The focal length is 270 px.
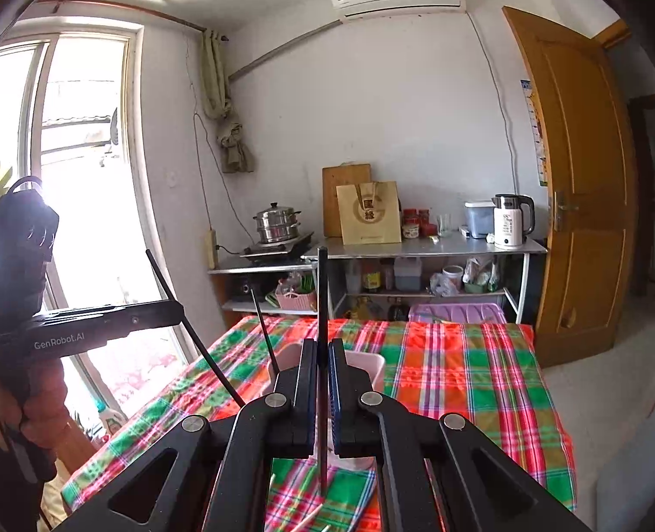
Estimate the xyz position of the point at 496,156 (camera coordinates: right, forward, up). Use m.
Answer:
(0.988, 1.227, 0.652)

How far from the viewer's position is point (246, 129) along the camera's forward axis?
5.438ft

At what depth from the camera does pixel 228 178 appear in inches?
65.94

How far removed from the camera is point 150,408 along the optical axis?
1.336 ft

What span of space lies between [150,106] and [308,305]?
1451mm

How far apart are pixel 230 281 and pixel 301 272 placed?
1.854 feet

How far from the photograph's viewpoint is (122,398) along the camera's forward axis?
4.123 feet

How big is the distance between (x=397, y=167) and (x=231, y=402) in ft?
4.782

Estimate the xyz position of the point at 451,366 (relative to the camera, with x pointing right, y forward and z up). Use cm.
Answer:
(24.1, 44.8, -19.1)

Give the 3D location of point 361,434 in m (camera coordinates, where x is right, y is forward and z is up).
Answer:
(0.010, 0.065, -0.048)

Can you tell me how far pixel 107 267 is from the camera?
1.505 meters

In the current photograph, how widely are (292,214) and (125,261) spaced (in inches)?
53.74

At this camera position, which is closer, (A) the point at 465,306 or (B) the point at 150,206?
(B) the point at 150,206

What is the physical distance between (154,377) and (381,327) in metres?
1.713

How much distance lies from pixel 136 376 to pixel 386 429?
7.212 ft

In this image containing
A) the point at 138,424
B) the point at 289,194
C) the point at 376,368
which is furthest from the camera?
the point at 289,194

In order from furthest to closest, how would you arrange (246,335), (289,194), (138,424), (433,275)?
(289,194) > (433,275) > (246,335) > (138,424)

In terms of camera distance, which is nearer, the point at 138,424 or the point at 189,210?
the point at 138,424

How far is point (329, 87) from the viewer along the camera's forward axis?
1.417 m

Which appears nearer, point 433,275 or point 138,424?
point 138,424

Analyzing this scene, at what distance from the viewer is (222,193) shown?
160.7cm

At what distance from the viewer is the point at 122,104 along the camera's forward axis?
0.943 metres

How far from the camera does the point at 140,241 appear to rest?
3.925 ft
